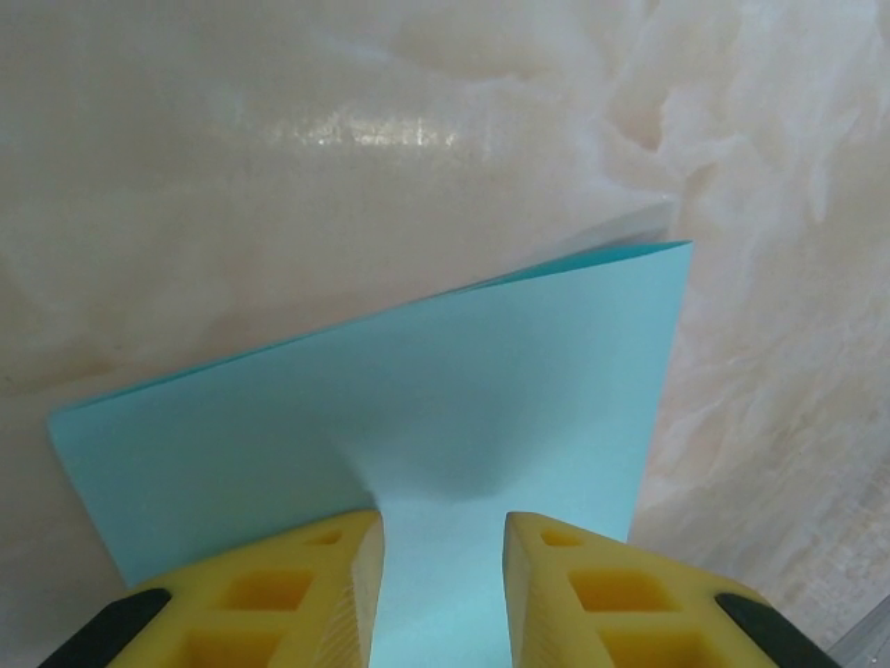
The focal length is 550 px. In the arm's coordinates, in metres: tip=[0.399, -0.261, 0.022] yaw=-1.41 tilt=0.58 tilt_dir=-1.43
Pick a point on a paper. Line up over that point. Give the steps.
Paper: pixel (455, 409)
Going straight down, the gripper lands at: (422, 517)
Gap right in the picture ≈ 0.006 m
Gap up in the picture ≈ 0.021 m
Picture right, in the arm's axes = (cos(yaw), sin(yaw)) = (cos(-1.41), sin(-1.41)) = (0.160, -0.987)
Picture up, in the arm's axes = (-sin(yaw), cos(yaw)) = (0.987, 0.160)
Move = gap right × picture right + gap up × picture up = 0.006 × (0.160, -0.987) + 0.021 × (0.987, 0.160) = (0.022, -0.003) m
Target = tip + move = (0.399, -0.261) + (0.022, -0.003) = (0.421, -0.264) m
Distance to move = √(0.022² + (-0.003)²) = 0.022 m
Lined up before moving (within 0.02 m)? 0.022 ≥ 0.02, so no
